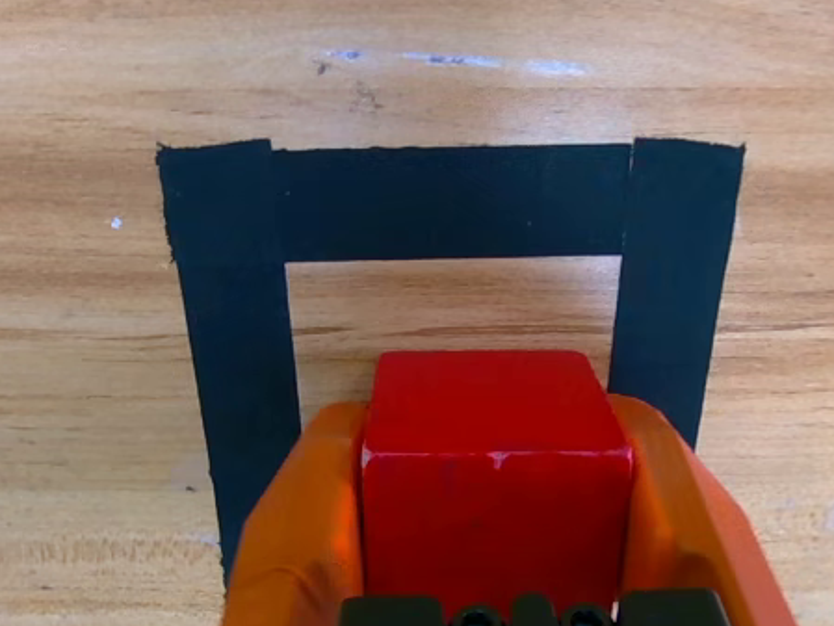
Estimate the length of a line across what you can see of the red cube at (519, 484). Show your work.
Real size ≈ 4.1 cm
Opposite edges: (361, 484), (632, 484)
Apparent size = 632 − 361 = 271 px
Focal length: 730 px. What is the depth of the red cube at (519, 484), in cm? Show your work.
Distance = focal length × real size ÷ apparent size = 730 × 4.1 ÷ 271 = 11.0 cm
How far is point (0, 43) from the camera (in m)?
0.118
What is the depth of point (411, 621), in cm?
7.0
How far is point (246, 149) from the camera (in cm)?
12.6
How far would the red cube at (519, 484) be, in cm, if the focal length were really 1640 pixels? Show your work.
Distance = focal length × real size ÷ apparent size = 1640 × 4.1 ÷ 271 = 24.8 cm
